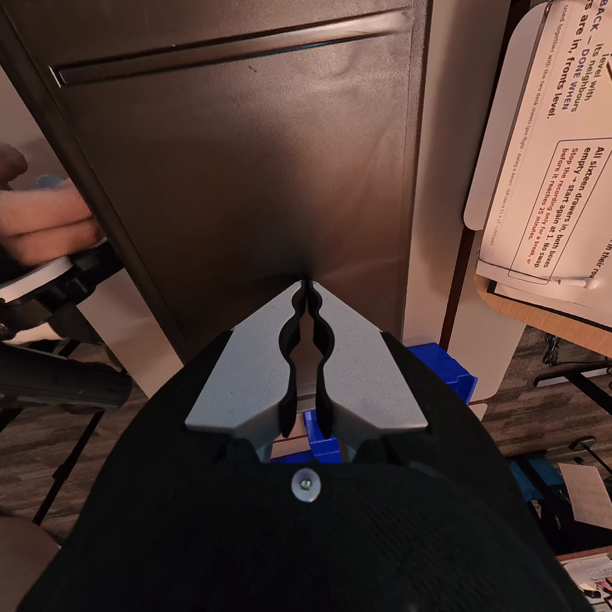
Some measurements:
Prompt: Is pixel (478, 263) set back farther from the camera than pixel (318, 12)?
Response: yes

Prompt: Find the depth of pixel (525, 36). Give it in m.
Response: approx. 0.267 m

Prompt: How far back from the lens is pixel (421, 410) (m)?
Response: approx. 0.068 m

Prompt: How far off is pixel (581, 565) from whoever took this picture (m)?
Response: approx. 2.003 m

